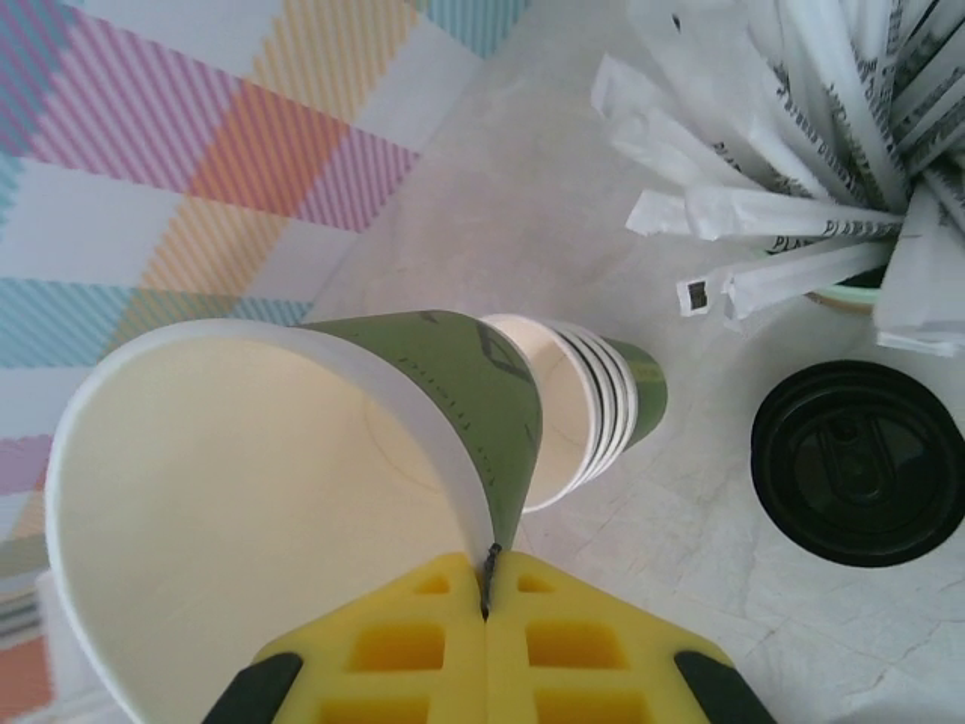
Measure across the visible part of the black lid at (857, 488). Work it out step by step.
Physical size ≈ 9.6 cm
Edge pixels: (857, 362), (857, 564)
Size in the image = 564 - 362 = 202 px
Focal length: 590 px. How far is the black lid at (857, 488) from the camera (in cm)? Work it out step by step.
Distance from the camera = focal length · physical size / size in the image = 590 · 9.6 / 202 = 28.0 cm
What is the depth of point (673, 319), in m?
0.377
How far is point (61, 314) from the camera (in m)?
0.407
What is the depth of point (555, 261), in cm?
42.2
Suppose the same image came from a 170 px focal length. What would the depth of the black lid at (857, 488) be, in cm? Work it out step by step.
Distance from the camera = focal length · physical size / size in the image = 170 · 9.6 / 202 = 8.1 cm
